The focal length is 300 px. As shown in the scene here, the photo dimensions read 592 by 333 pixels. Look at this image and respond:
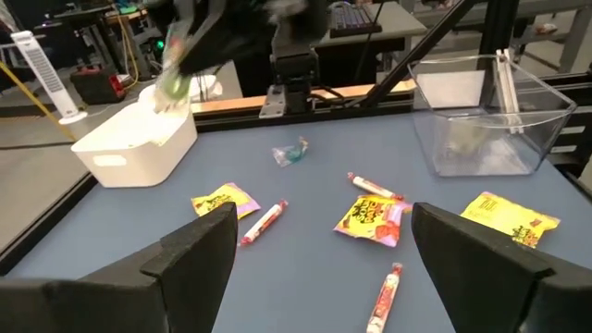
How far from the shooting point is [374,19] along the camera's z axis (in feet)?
2.874

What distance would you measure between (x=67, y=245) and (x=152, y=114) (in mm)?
308

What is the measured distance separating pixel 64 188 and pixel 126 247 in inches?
93.05

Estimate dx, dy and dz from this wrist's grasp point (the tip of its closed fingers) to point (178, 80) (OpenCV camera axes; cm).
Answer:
(-10.5, -8.9, 12.5)

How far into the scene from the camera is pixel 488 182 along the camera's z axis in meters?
0.395

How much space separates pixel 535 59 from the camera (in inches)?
98.41

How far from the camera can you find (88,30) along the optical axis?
11.305 ft

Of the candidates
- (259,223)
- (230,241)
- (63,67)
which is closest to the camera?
(230,241)

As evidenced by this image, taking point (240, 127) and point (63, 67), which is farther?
point (63, 67)

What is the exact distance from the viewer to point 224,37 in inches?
9.87

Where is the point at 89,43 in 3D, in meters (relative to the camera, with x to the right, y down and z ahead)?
(-2.484, -1.490, 3.521)

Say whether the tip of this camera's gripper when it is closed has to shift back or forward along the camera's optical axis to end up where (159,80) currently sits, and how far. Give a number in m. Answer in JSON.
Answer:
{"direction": "forward", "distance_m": 0.128}

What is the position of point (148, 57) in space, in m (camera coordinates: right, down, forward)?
(-1.954, -1.454, 3.879)

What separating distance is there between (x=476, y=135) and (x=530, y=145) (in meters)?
0.070

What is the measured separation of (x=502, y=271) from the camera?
65mm

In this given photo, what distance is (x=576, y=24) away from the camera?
204.9 centimetres

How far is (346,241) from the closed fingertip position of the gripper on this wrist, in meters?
0.251

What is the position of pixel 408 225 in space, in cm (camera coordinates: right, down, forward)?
(13.0, 6.6, 35.4)

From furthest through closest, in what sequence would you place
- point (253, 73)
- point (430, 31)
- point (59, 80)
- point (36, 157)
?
1. point (59, 80)
2. point (36, 157)
3. point (253, 73)
4. point (430, 31)

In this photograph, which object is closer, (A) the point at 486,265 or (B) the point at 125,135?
(A) the point at 486,265

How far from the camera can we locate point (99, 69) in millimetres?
3383

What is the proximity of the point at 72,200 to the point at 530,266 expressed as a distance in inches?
23.46

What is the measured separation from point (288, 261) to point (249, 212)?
0.334 ft

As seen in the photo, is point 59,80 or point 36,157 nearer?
point 36,157

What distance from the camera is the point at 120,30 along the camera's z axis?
3645mm

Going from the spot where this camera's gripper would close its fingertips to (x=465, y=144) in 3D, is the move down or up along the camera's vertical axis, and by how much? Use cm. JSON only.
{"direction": "up", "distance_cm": 5.0}

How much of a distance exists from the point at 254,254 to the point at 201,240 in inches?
11.37
